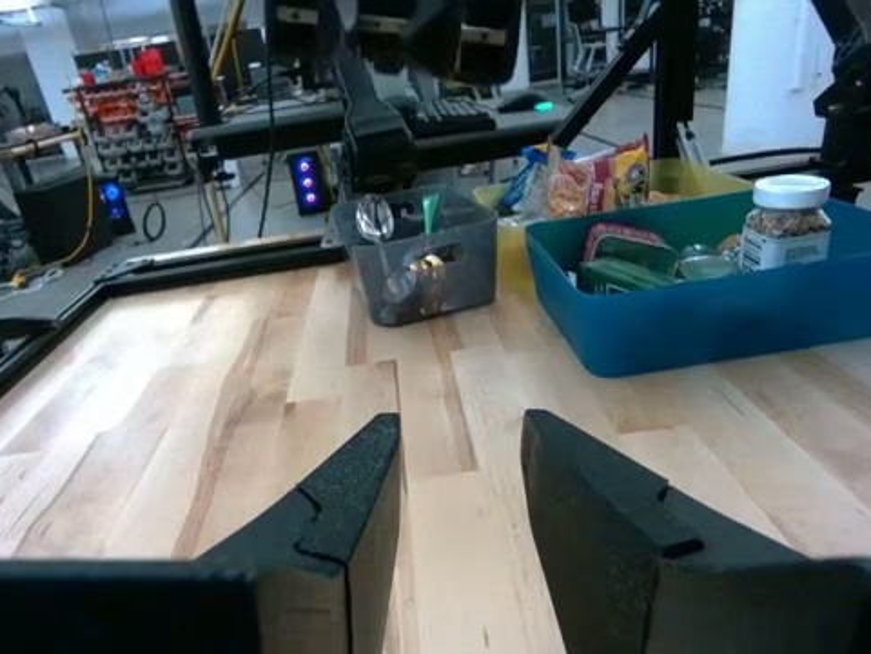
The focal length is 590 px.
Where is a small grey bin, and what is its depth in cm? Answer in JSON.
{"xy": [412, 291], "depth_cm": 53.3}
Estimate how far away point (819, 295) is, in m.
0.390
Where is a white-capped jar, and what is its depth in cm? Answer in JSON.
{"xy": [788, 220], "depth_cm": 39.8}
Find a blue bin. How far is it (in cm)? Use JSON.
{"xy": [844, 298], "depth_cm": 39.4}
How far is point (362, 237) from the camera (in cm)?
63.9
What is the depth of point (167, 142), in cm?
490.7
